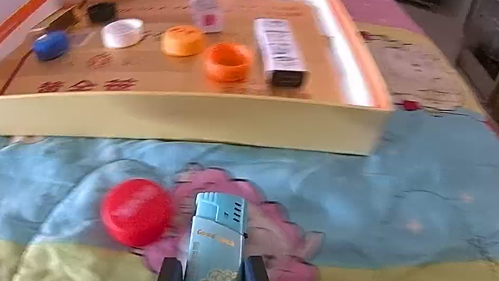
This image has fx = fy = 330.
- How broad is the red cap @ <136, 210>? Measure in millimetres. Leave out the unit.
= 31
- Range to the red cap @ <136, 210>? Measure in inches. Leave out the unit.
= 5.4
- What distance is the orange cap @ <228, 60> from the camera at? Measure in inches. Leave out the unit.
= 8.4
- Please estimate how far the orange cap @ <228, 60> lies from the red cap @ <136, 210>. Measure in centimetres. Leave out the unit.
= 12.9
